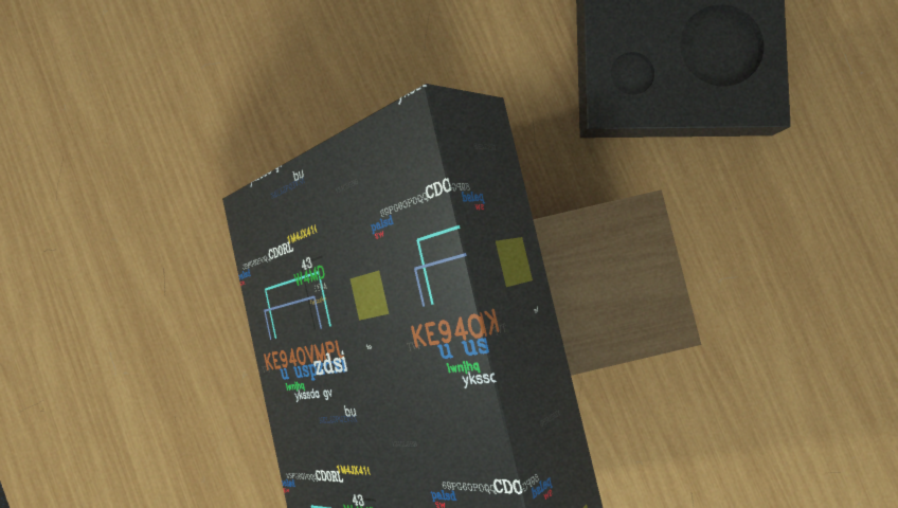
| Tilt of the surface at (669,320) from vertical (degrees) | 90 |
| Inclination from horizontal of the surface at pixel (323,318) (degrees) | 41 |
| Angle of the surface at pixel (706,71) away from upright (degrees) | 90 |
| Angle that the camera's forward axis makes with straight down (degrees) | 4 |
